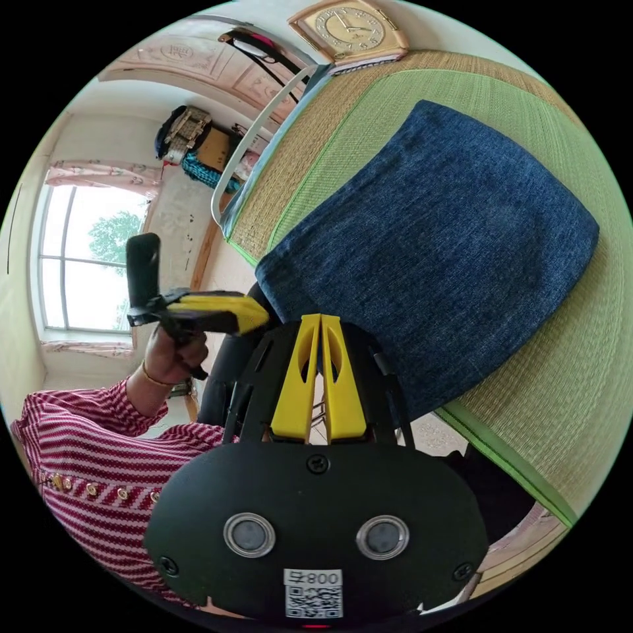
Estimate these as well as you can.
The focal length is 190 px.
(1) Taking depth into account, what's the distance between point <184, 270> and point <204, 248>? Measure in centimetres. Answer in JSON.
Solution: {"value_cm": 52.1}
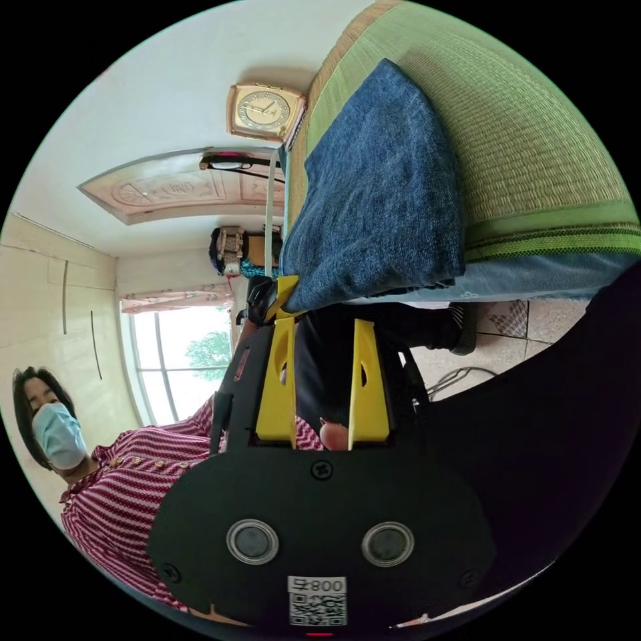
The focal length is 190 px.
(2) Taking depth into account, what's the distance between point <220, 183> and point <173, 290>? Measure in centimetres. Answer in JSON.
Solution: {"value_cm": 227.4}
